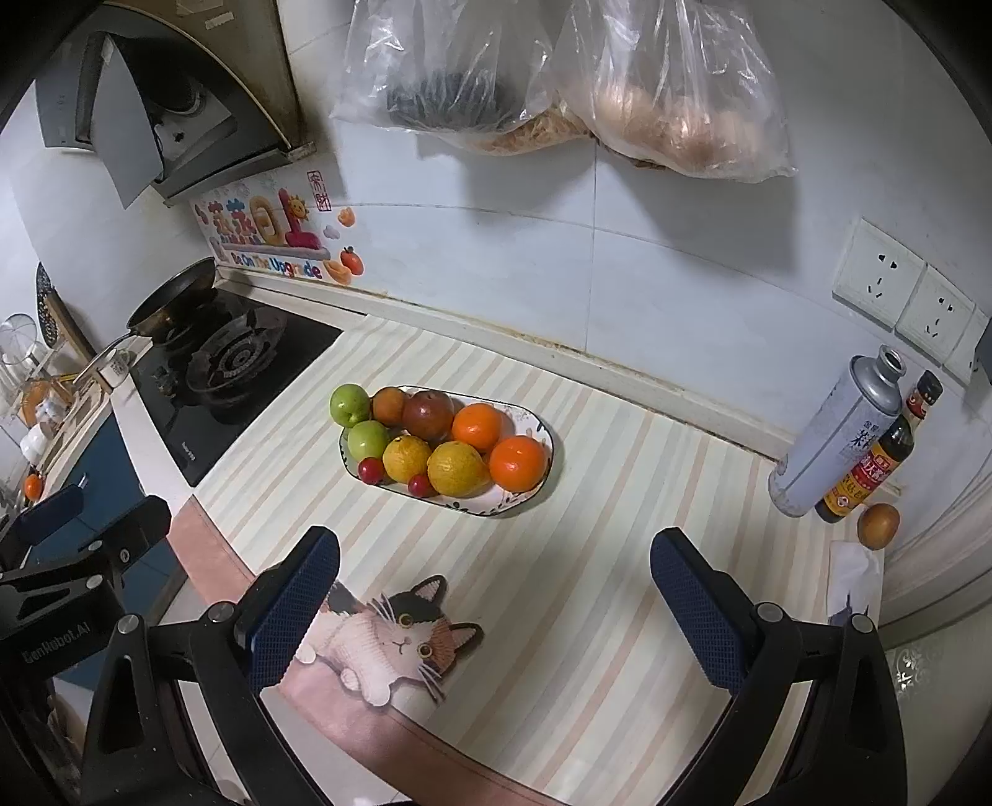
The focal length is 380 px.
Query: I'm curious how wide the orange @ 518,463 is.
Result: 5.9 centimeters
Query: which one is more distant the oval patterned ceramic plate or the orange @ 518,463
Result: the oval patterned ceramic plate
